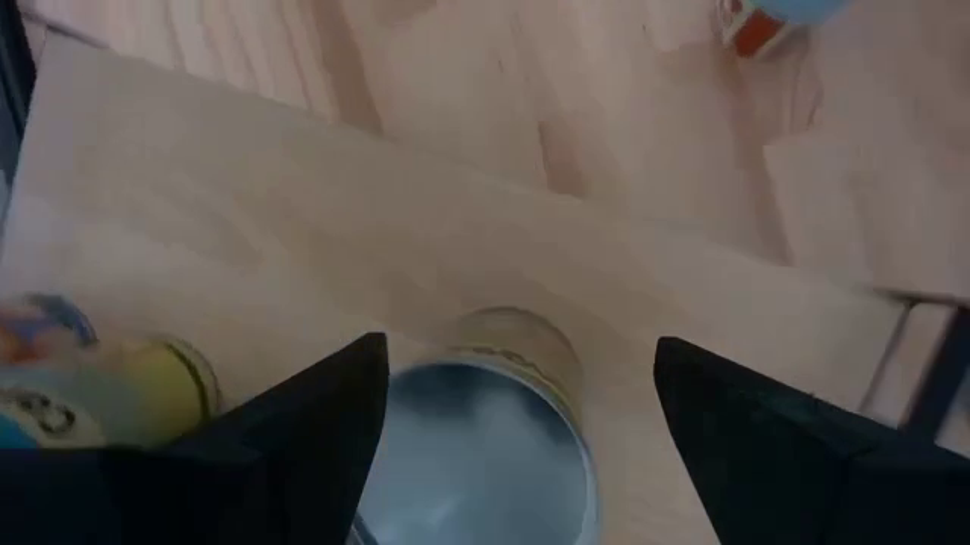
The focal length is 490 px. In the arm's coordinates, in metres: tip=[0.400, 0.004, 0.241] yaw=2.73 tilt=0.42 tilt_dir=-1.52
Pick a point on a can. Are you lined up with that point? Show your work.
Can: at (478, 456)
Spot straight below the gripper: (559, 327)
Error right in the image ≈ -0.013 m
Error up in the image ≈ -0.022 m
Image right, in the arm's axes = (cos(yaw), sin(yaw)) = (cos(2.73), sin(2.73)) = (-0.916, 0.400)
Image up, in the arm's axes = (-sin(yaw), cos(yaw)) = (-0.400, -0.916)
Move = error right * image right + error up * image up = -0.013 * (-0.916, 0.400) + (-0.022) * (-0.400, -0.916) = (0.021, 0.015) m
New position = tip + move = (0.400, 0.004) + (0.021, 0.015) = (0.421, 0.019) m
Distance to move = sqrt(0.021^2 + 0.015^2) = 0.026 m
Lined up (within 0.02 m)? 0.026 >= 0.02, so no
